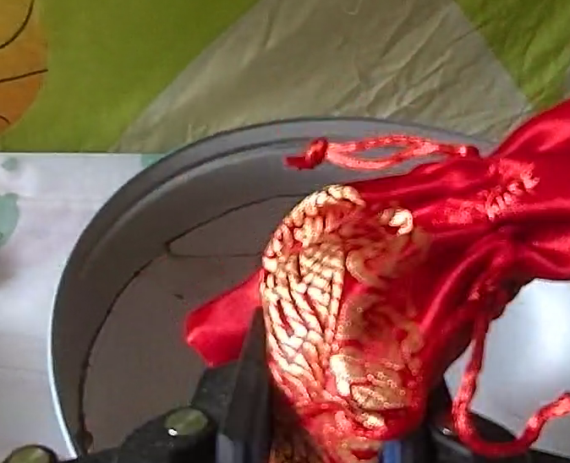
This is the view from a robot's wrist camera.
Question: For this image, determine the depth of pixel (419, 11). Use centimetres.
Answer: Depth: 30.4 centimetres.

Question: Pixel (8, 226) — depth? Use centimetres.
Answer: Estimated at 27.0 centimetres.

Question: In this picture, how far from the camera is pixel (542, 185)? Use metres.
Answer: Around 0.090 metres.

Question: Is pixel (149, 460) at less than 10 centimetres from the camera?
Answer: yes

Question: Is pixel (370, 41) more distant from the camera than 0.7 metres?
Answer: no

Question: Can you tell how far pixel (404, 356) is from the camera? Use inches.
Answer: Its depth is about 3.3 inches.

